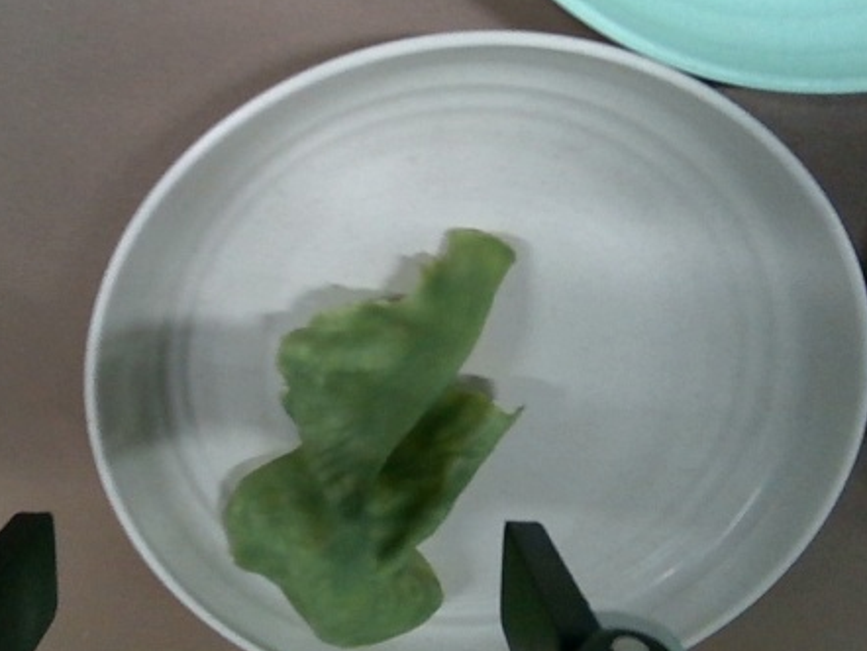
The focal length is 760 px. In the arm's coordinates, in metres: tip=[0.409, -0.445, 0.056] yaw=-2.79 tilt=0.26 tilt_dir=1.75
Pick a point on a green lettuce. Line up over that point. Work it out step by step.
Green lettuce: at (328, 520)
Where the gripper would land: (301, 415)
Error right in the picture ≈ 0.009 m
Error up in the picture ≈ -0.010 m
Picture right, in the arm's axes = (cos(yaw), sin(yaw)) = (cos(-2.79), sin(-2.79)) = (-0.939, -0.344)
Picture up, in the arm's axes = (-sin(yaw), cos(yaw)) = (0.344, -0.939)
Move = error right · picture right + error up · picture up = 0.009 · (-0.939, -0.344) + (-0.010) · (0.344, -0.939) = (-0.012, 0.006) m
Goal = tip + move = (0.409, -0.445) + (-0.012, 0.006) = (0.397, -0.439) m
Distance to move = √((-0.012)² + 0.006²) = 0.013 m
Lined up before the move (within 0.02 m)? 0.013 < 0.02, so yes
